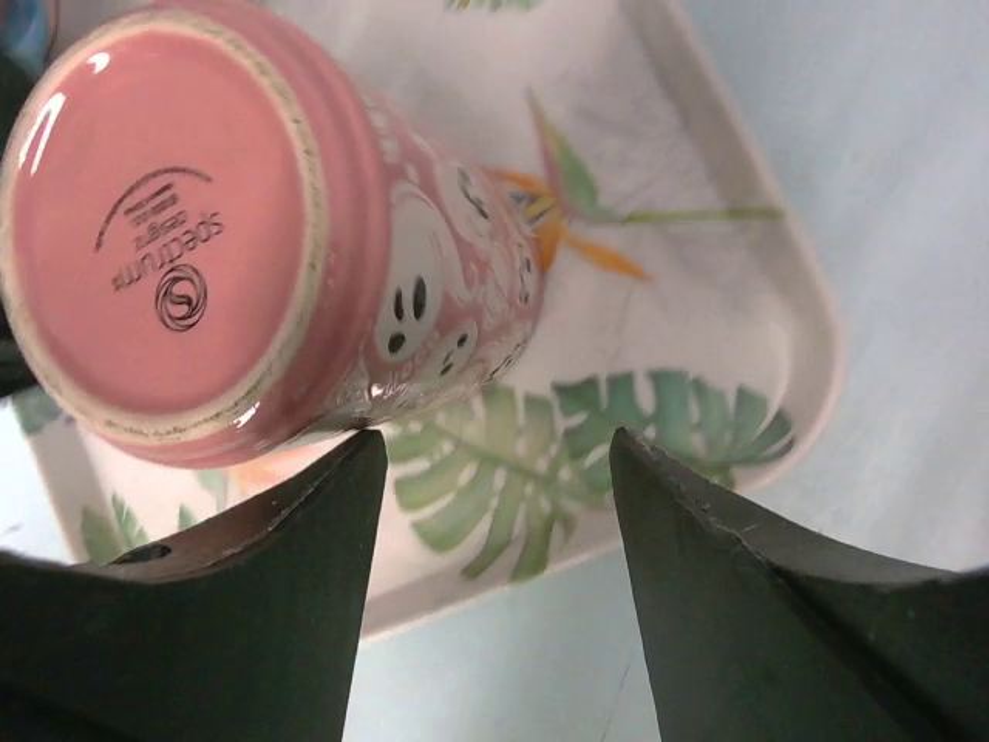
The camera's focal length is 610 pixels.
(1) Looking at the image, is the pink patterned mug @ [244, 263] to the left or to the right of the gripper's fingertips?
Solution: Left
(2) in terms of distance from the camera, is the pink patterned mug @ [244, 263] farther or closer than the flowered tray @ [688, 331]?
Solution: Closer
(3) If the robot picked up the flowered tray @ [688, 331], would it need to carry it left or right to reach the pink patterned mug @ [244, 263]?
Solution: Left
